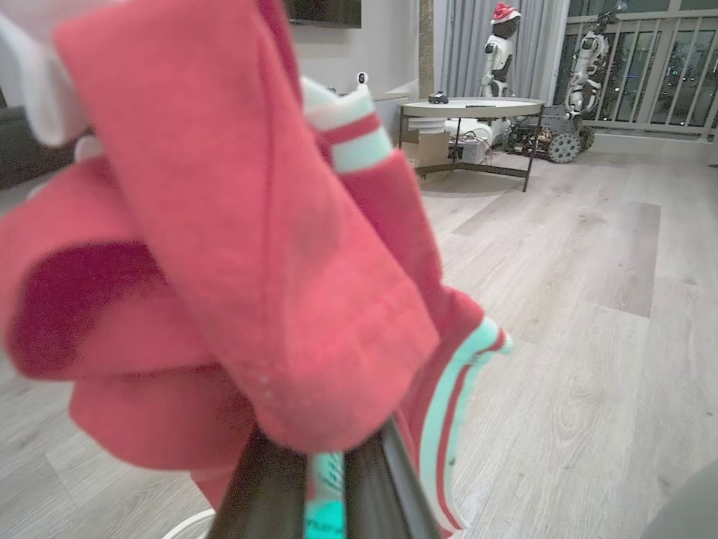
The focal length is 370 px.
I want to know how far pixel (575, 78) is from the camera.
[A] 4.7m
[B] 2.8m
[C] 8.0m
[D] 1.6m
B
Check whether pixel (712, 510) lies at a greater depth than pixel (703, 134).
[A] Yes
[B] No
B
camera to pixel (478, 234) distance pls
[A] 3.5m
[B] 2.4m
[C] 5.0m
[D] 1.7m
D
1m: is pixel (38, 514) farther than that from the camera?
[A] Yes
[B] No
B
Work out how far pixel (677, 61) is from the camera's viewpoint.
[A] 1.4m
[B] 3.0m
[C] 14.0m
[D] 6.4m
B
In this image, is pixel (706, 136) over 2m away from the camera?
[A] Yes
[B] No
A
